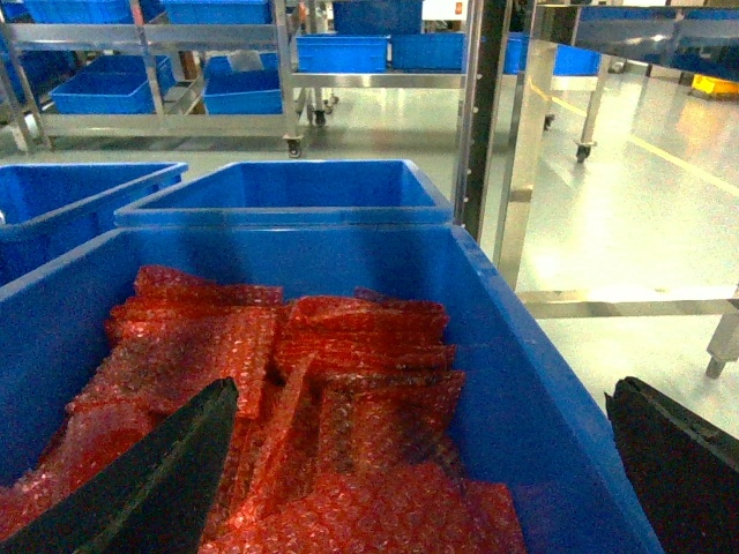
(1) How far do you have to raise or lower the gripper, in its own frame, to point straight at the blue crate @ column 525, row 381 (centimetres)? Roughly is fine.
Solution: Down: 9cm.
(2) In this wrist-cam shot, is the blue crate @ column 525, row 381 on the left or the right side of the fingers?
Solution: Right.
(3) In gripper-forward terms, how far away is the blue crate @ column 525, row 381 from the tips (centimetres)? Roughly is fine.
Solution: Roughly 10cm.
